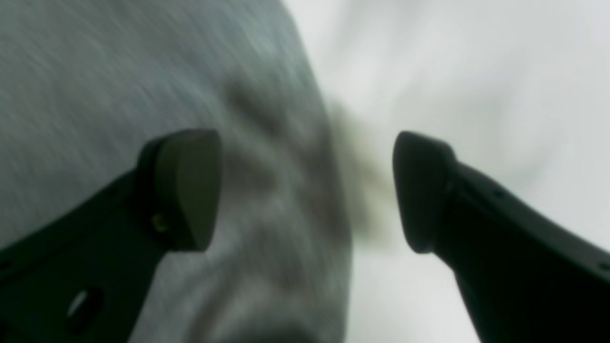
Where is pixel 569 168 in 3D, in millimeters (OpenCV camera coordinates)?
(139, -2, 150)

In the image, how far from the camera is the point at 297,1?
158mm

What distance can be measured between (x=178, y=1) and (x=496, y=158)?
0.616 feet

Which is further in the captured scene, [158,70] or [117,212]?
[158,70]

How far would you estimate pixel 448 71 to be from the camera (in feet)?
0.515

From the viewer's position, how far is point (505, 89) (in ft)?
0.503

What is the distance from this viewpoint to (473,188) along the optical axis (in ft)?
0.226

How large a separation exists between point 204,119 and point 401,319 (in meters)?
0.147

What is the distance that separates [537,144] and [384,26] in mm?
103

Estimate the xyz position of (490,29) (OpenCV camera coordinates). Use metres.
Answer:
(0.101, -0.077, 0.154)

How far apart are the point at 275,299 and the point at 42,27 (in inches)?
7.26

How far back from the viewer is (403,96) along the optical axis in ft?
0.522

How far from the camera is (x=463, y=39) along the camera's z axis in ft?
0.511

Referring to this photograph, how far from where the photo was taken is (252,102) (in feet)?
0.489

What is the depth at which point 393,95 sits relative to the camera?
159 mm

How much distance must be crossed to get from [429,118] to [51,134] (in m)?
0.198

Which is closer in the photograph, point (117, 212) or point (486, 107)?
point (117, 212)

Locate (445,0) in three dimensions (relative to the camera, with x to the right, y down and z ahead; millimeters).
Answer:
(78, -94, 156)

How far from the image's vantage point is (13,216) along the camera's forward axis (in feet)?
0.482

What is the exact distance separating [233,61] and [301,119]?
46 millimetres
